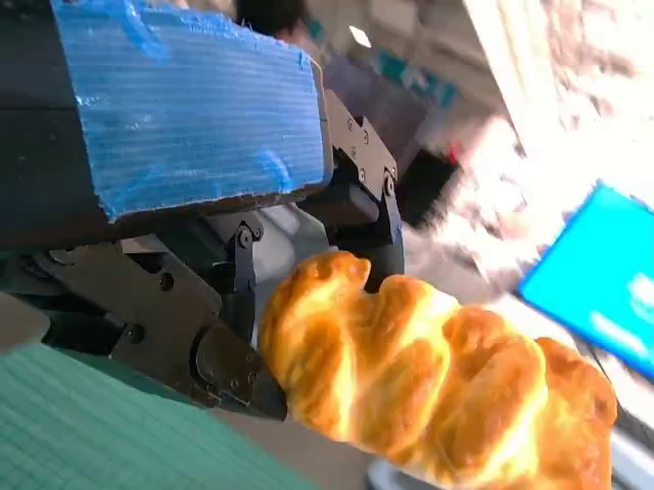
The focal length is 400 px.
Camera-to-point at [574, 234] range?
36.1 inches
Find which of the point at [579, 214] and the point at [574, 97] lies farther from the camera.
The point at [574, 97]
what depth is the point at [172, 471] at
11.9 inches
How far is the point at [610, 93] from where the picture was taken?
146.0 inches
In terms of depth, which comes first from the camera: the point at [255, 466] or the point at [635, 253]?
The point at [255, 466]
